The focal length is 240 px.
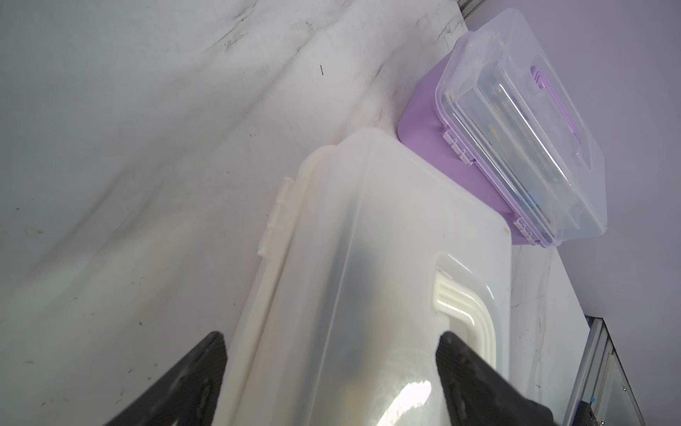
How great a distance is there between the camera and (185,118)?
0.195 meters

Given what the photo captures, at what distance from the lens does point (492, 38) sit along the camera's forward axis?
0.261 m

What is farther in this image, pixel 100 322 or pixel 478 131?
pixel 478 131

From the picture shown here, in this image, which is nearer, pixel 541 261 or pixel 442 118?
pixel 442 118

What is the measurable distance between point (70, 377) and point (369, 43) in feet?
1.342

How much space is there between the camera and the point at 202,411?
8.0cm

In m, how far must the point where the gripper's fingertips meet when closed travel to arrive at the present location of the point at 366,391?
0.059

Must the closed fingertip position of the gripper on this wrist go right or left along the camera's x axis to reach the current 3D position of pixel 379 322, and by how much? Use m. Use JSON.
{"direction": "right", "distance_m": 0.025}

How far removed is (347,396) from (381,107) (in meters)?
0.292

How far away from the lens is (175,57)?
20.0 centimetres

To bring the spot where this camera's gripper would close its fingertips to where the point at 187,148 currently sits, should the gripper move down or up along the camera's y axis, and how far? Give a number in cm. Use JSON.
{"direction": "up", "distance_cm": 9.7}

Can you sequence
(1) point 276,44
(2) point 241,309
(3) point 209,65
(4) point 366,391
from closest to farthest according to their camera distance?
(4) point 366,391
(2) point 241,309
(3) point 209,65
(1) point 276,44

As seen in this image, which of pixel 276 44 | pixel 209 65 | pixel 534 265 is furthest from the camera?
pixel 534 265

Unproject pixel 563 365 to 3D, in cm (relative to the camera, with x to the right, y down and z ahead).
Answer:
(40.3, 25.7, 42.1)

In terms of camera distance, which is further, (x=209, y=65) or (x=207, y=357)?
(x=209, y=65)

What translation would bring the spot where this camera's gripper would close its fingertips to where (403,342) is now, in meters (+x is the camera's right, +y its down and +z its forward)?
(0.040, 0.022, 0.045)

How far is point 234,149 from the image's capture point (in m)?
0.210

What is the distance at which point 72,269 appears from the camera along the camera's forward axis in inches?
5.82

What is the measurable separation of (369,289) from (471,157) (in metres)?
0.226

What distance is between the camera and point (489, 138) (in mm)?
271

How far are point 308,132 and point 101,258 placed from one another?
19.0cm

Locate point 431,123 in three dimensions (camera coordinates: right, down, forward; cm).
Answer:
(11.0, -9.5, 27.7)

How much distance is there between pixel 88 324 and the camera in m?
0.147

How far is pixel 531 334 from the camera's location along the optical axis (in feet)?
1.279

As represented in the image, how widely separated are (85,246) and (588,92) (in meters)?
0.734

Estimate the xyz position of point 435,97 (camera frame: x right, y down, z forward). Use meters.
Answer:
(0.110, -0.118, 0.266)

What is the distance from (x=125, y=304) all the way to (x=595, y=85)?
28.62 inches
